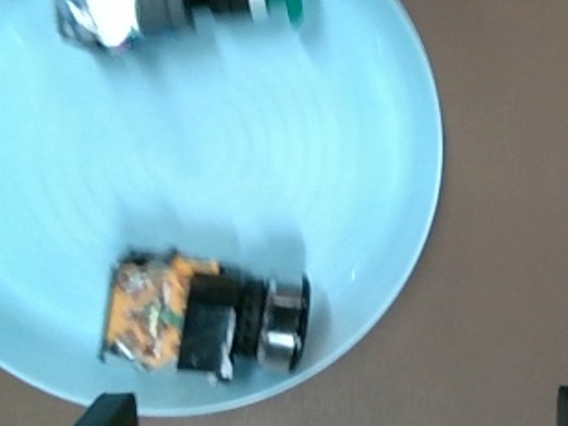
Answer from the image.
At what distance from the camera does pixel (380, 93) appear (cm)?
26.7 centimetres

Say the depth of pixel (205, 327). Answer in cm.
25.2 centimetres

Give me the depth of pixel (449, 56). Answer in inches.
10.6 inches

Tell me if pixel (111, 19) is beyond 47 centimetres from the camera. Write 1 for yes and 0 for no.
0

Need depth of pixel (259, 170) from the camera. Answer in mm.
273 millimetres

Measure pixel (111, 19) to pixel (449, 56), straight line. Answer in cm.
12.4 centimetres

